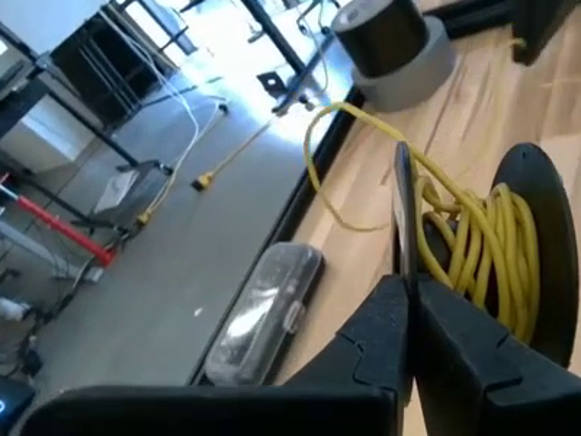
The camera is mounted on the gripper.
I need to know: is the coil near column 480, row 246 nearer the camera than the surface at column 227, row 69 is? Yes.
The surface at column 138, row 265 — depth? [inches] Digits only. 114
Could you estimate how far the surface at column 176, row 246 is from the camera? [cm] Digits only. 279
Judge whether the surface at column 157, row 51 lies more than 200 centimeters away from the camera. Yes.
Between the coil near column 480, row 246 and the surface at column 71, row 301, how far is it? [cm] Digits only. 339
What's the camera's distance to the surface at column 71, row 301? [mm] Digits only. 3160
